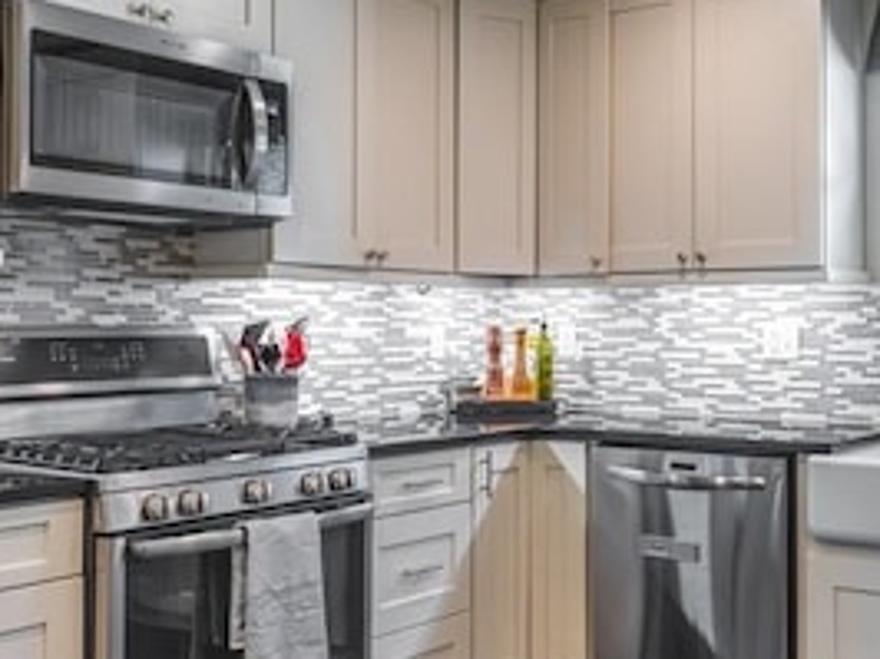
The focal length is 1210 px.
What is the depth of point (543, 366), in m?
4.164
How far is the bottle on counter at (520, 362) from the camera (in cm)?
421.9
